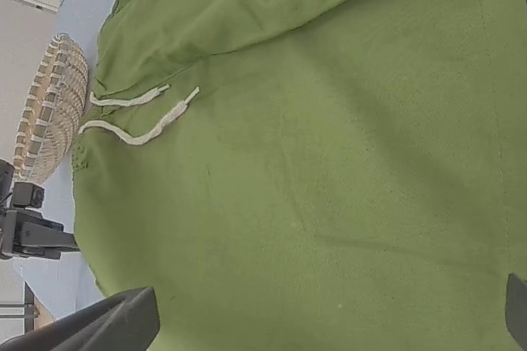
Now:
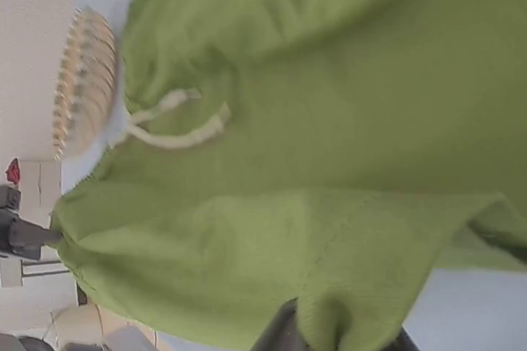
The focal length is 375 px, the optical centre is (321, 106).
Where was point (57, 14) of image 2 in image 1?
[33, 50]
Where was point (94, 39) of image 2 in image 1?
[67, 65]
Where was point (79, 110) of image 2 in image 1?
[44, 134]
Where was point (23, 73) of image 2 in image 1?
out of view
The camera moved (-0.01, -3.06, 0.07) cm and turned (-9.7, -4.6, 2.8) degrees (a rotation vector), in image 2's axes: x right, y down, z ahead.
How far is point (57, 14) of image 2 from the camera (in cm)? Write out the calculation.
In image 1: (33, 50)
Lens distortion: too large to triangulate
Estimated depth ≈ 237.8 cm
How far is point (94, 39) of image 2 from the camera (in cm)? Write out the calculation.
In image 1: (67, 65)
Lens distortion: too large to triangulate
Estimated depth ≈ 53.5 cm
